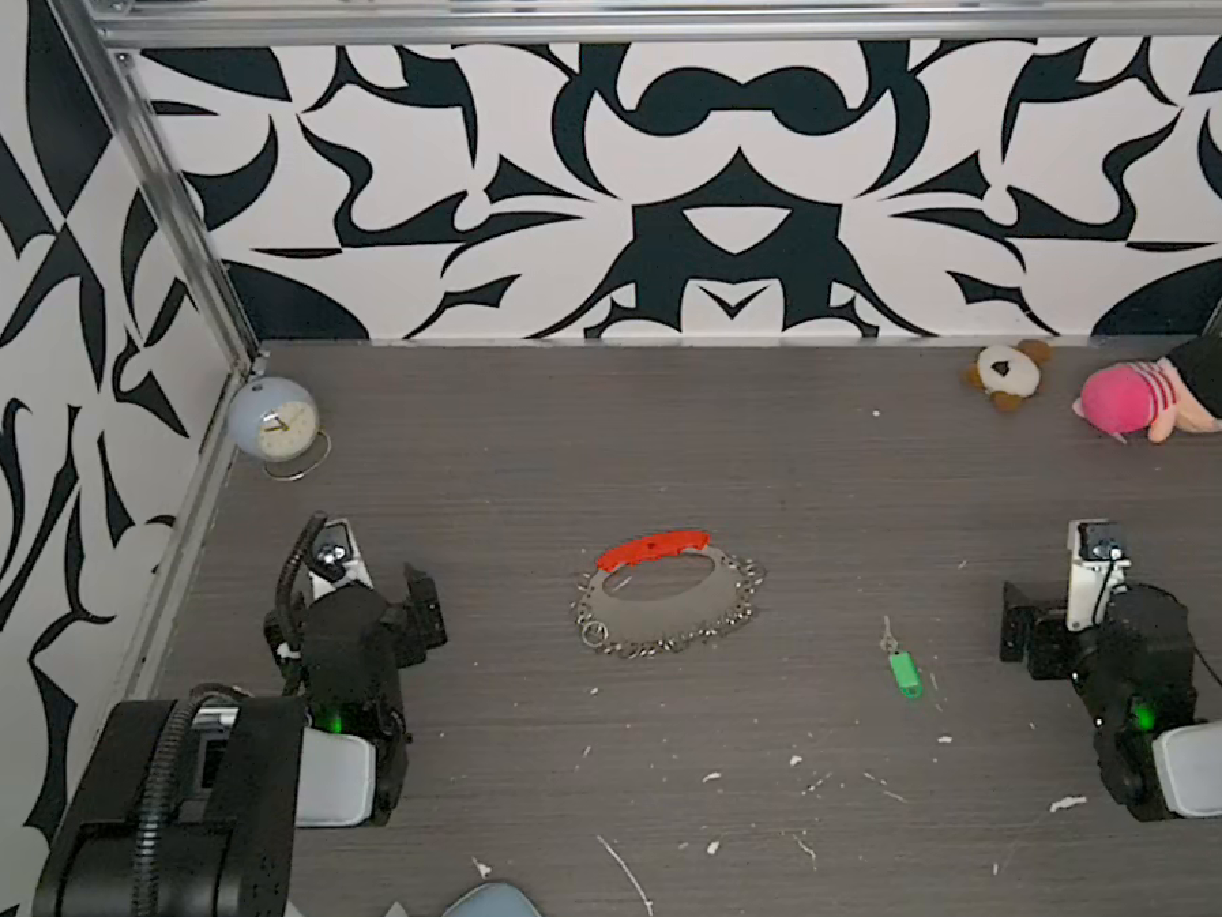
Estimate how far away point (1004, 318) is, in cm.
127.1
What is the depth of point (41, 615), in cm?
90.3
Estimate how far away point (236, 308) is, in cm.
122.9
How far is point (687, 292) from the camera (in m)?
1.233
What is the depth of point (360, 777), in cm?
68.2
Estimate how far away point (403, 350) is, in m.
1.271
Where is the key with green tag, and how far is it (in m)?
(905, 669), 0.973 m
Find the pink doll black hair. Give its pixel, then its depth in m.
(1206, 383), 1.120 m
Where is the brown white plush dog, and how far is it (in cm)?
(1007, 376), 118.2 cm
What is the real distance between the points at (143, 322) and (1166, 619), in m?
1.006
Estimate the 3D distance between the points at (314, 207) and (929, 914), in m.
0.940
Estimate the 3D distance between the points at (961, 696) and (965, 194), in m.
0.548
